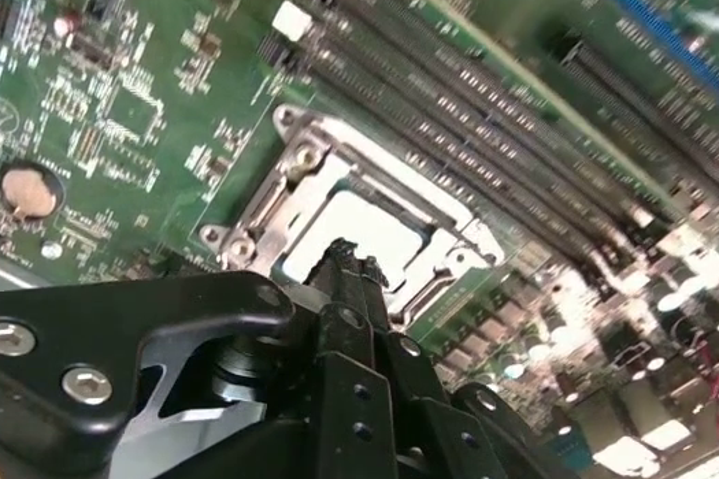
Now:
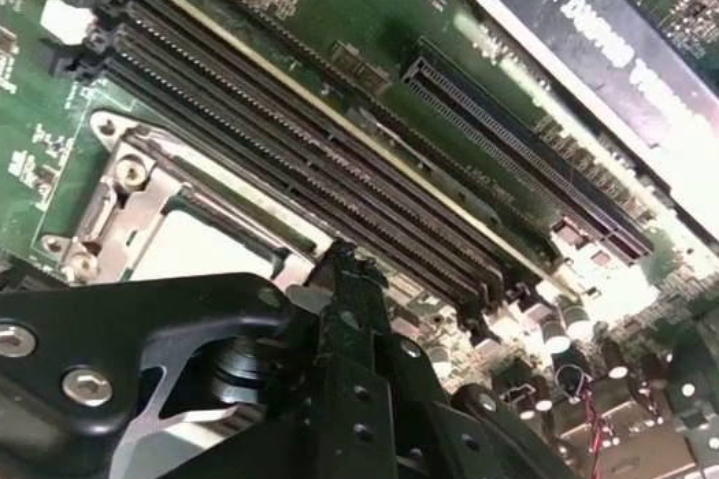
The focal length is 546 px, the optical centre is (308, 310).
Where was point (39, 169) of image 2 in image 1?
[213, 161]
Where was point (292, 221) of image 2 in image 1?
[440, 197]
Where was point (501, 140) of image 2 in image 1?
[641, 110]
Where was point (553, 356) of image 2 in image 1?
[665, 315]
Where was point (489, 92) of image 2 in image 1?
[624, 73]
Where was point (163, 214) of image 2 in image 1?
[329, 196]
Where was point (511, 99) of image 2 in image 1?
[642, 78]
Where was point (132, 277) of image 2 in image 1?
[283, 261]
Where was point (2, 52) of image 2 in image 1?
[205, 56]
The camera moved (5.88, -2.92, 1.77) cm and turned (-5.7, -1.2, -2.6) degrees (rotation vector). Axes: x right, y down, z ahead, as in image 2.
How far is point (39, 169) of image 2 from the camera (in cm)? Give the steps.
In image 1: (213, 161)
Lens distortion: small
With the camera's turn undone = (213, 161) rotated by (5.7, 1.2, 2.6) degrees = (230, 97)
Shift in x = 230 − 39 = 191 px
Pixels from centre = 230 − 308 = -78 px
Depth = (focal length × move right − pixels from centre × move ahead) / shift = (546 × 5.88 − (-78) × 1.77) / 191 = (3210.48 − (-138.06)) / 191 = 3348.54 / 191 = 17.5 cm
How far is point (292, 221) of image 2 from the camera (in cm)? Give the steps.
In image 1: (440, 197)
Lens distortion: small
With the camera's turn undone = (440, 197) rotated by (5.7, 1.2, 2.6) degrees = (462, 145)
Shift in x = 462 − 292 = 170 px
Pixels from centre = 462 − 308 = 154 px
Depth = (focal length × move right − pixels from centre × move ahead) / shift = (546 × 5.88 − 154 × 1.77) / 170 = (3210.48 − 272.58) / 170 = 2937.9 / 170 = 17.3 cm
